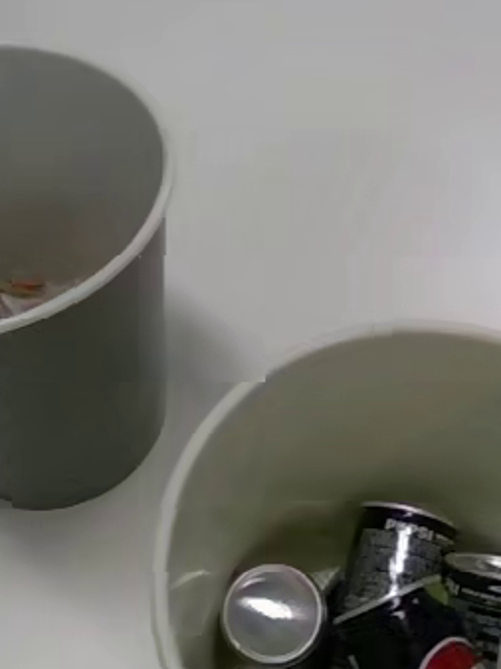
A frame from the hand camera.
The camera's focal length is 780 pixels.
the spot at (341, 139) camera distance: 73.6 cm.
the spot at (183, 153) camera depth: 72.6 cm.
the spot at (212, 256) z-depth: 65.1 cm.
